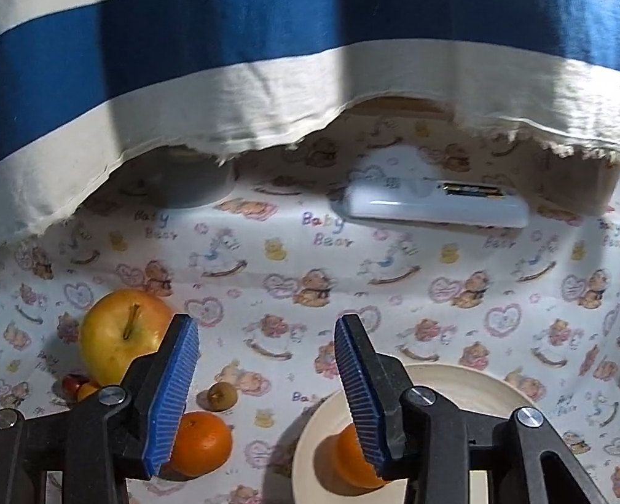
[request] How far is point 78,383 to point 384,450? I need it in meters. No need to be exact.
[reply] 0.29
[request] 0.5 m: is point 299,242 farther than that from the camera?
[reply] No.
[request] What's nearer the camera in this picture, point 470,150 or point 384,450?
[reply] point 384,450
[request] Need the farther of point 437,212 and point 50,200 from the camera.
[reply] point 437,212
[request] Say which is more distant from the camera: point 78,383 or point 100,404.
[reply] point 78,383
